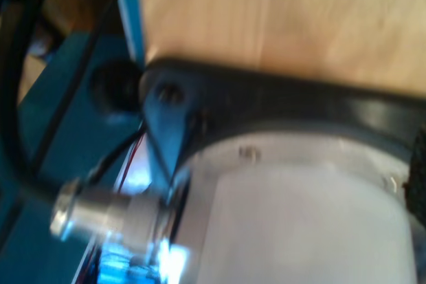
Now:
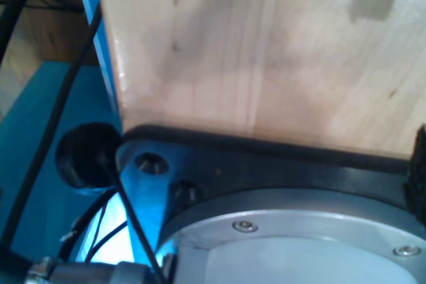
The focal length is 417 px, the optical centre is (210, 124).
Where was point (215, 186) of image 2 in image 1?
[225, 116]
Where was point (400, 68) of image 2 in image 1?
out of view
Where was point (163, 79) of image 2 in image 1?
[182, 9]
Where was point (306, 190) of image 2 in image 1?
[304, 116]
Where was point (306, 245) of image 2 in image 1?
[303, 166]
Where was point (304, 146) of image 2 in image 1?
[304, 77]
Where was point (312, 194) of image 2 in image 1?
[310, 119]
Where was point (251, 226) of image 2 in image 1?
[255, 151]
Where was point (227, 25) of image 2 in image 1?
out of view
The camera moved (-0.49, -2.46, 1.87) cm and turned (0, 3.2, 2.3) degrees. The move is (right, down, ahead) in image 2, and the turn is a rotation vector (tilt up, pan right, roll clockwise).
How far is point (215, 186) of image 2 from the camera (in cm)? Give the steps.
Match in image 1: (225, 116)
Lens distortion: small
Corrected for the turn = (225, 116) rotated by (0, -3.2, -2.3) degrees = (201, 116)
Disparity in y = 116 − 186 = -70 px
Pixels from centre = 116 − 124 = -8 px
Depth = (focal length × move down − pixels from centre × move ahead) ÷ disparity = (417 × (-2.46) − (-8) × 1.87) ÷ (-70) = (-1025.82 − (-14.96)) ÷ (-70) = -1010.86 ÷ (-70) = 14.4 cm
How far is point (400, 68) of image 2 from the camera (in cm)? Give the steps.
Match in image 1: out of view, so can't triangulate
Depth ≈ 10.7 cm
